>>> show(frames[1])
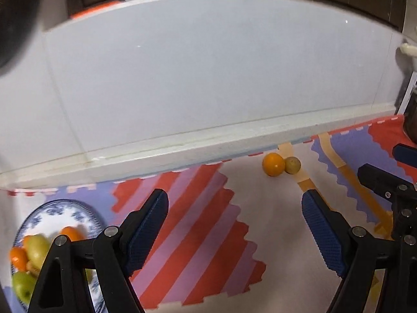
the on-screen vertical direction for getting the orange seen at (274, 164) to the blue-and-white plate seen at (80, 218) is down
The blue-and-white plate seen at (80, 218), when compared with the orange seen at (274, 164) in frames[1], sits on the left.
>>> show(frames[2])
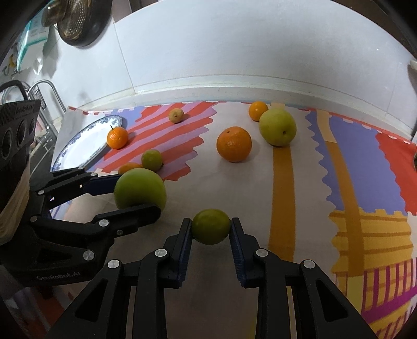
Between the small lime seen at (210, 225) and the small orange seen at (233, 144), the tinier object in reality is the small lime.
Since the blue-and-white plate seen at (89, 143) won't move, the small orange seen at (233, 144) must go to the left in the image to meet it.
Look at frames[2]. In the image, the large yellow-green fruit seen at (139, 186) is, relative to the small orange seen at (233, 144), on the left.
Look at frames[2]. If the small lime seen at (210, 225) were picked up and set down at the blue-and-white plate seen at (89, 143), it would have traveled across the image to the left.
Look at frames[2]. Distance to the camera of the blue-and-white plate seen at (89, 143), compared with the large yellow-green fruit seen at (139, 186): farther.
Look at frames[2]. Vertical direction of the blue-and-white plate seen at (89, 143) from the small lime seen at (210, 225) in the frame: up
